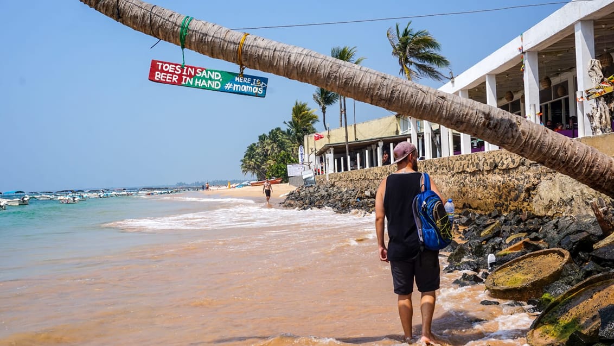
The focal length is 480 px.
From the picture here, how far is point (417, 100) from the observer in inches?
163

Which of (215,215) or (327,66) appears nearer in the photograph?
(327,66)

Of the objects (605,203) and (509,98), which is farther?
(509,98)

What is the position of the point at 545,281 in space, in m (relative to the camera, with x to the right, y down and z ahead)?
(2.59, 1.18, 5.25)

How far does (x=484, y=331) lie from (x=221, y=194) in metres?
67.8

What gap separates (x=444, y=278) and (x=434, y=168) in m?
9.43

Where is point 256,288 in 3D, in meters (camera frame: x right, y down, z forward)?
(-0.75, 1.72, 7.23)

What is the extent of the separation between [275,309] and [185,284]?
92.7 inches

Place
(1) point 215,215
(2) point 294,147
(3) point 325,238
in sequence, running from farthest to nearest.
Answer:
(2) point 294,147 → (1) point 215,215 → (3) point 325,238

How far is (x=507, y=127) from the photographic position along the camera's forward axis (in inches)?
166

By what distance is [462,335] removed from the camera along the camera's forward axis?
14.7 feet

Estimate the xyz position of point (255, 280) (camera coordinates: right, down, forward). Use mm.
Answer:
(-819, 1717, 7738)

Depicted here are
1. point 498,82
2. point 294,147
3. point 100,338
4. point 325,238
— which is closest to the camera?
point 100,338

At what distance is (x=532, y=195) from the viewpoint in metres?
9.65

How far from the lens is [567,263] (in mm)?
5398

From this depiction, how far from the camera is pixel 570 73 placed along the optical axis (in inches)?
628

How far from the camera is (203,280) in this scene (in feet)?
26.3

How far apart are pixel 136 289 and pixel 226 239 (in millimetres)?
6100

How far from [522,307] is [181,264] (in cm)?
673

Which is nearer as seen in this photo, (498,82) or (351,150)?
(498,82)

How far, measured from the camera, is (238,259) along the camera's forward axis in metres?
9.81

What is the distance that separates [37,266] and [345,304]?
8.00 m

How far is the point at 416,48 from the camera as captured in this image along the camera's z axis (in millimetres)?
26750
